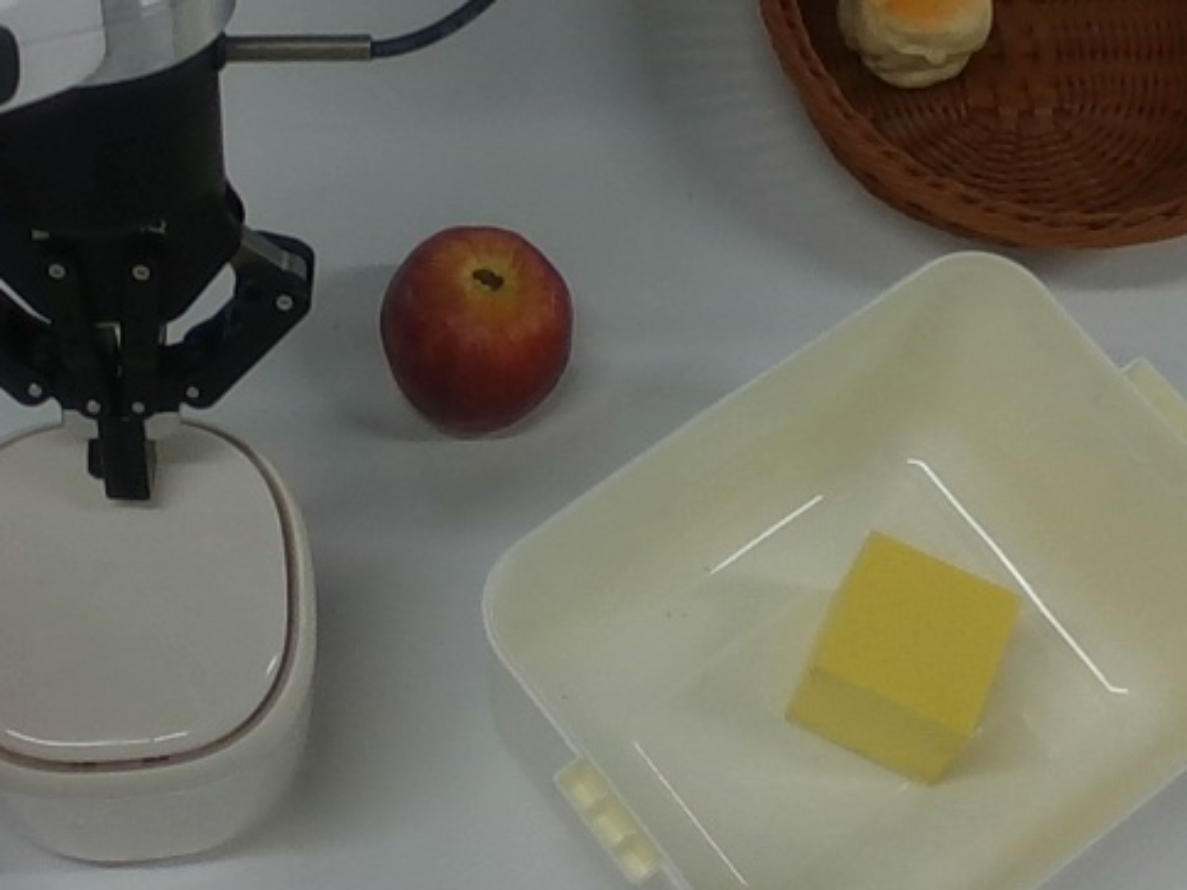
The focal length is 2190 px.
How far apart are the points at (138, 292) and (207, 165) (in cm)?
4.9
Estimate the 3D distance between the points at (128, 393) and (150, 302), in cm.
4.4
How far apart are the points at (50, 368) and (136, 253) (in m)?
0.062
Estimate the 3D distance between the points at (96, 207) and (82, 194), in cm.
0.6
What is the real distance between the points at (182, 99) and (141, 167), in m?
0.022
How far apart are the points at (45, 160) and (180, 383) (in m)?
0.108
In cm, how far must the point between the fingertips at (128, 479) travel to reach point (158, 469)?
1.7
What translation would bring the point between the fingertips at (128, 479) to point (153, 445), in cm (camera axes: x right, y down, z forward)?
1.0, -1.2, -2.0
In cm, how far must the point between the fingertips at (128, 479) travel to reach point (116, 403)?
3.7
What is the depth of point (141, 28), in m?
0.573
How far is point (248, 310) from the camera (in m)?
0.667
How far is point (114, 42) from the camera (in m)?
0.573
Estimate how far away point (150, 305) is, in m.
0.658
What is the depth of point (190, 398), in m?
0.688
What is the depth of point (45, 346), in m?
0.697
